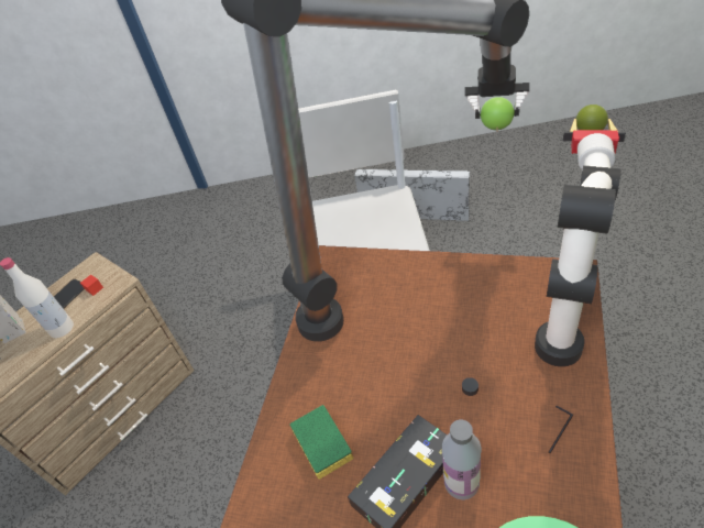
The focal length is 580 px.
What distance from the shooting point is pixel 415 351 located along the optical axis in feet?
3.53

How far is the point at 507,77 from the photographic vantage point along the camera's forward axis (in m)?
1.05

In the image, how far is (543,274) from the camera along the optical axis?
1158 mm

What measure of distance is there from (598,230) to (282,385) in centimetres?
60.7

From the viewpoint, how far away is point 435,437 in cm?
91.4

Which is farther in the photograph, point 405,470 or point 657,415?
point 657,415

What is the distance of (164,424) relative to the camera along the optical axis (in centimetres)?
213.0

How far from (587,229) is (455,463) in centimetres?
37.2

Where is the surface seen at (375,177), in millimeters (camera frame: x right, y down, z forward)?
(105, -383, 2559)

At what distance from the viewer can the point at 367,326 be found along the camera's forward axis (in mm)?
1132

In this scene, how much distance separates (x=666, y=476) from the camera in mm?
1753

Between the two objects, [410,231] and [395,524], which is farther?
[410,231]

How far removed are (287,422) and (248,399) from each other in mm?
1193

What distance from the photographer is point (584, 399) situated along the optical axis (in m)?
0.96

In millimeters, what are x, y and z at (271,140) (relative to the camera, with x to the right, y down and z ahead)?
(-117, -179, 835)

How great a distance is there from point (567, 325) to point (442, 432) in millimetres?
270

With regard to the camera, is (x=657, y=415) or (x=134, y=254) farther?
(x=134, y=254)
